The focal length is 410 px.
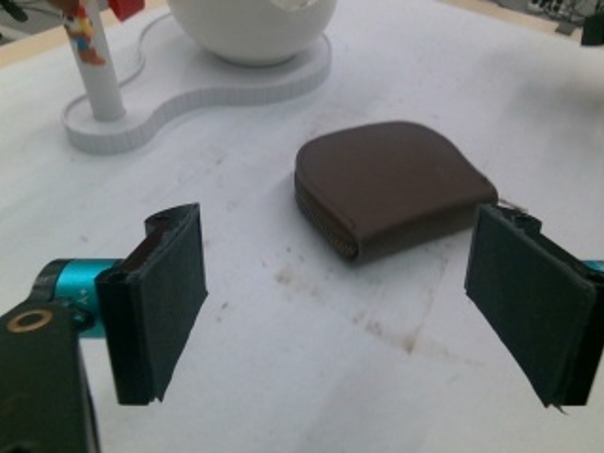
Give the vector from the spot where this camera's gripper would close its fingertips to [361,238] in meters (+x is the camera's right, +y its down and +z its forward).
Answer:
(0.019, 0.000, 0.087)

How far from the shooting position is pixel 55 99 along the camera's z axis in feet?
0.983

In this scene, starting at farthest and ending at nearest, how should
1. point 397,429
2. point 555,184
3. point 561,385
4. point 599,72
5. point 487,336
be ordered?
point 599,72 → point 555,184 → point 487,336 → point 397,429 → point 561,385

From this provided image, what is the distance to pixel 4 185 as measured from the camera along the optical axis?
0.234 m

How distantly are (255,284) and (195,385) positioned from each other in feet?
0.187

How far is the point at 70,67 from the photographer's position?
33.1 cm

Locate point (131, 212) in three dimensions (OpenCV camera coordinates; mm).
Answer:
(-97, -8, 230)

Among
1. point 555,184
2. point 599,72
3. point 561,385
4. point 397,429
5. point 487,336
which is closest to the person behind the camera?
point 561,385

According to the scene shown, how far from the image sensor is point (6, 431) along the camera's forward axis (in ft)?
0.150

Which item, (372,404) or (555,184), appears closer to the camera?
(372,404)

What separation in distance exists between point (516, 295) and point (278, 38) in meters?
0.264

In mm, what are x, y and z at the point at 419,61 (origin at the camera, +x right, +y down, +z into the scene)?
(118, -166, 410)

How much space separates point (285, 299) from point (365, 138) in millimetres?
116

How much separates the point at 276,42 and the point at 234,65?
4.7cm

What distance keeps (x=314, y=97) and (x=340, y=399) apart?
0.246 m

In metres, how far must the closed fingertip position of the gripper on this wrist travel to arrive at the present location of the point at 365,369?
0.091

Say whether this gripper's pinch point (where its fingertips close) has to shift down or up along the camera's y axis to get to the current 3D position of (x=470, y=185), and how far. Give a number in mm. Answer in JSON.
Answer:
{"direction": "up", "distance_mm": 30}

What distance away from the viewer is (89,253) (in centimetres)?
20.8

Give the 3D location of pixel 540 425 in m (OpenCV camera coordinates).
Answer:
(0.101, 0.084, 0.172)

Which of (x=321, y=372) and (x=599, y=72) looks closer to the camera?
(x=321, y=372)

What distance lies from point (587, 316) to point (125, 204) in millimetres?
225

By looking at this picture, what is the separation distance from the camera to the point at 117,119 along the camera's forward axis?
266 millimetres

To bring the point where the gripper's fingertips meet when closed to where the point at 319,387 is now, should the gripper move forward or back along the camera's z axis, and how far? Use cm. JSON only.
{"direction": "forward", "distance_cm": 6.0}

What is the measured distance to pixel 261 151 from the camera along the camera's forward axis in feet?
0.926

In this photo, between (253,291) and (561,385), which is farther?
(253,291)

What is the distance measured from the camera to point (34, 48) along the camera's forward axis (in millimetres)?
365

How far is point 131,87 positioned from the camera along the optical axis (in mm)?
294
